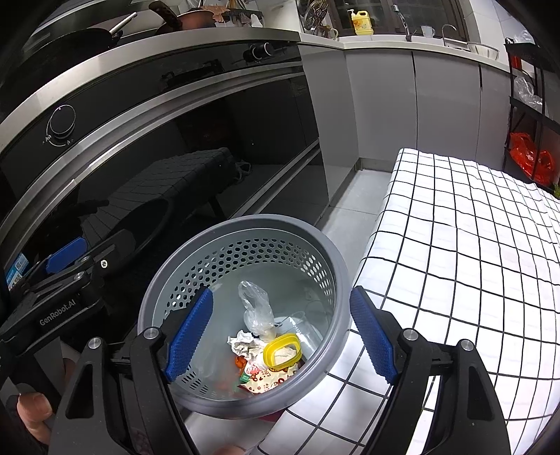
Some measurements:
- the printed snack wrapper near (270, 376) camera distance: 0.313 meters
- distance between the black-and-white checked cloth near (455, 228) and the grey perforated bin near (245, 222): 0.312 meters
- depth reading for the black-and-white checked cloth near (455, 228): 0.232 meters
- pixel (404, 305) depth value: 0.185 meters
- the grey perforated bin near (245, 222) camera range: 0.318 meters
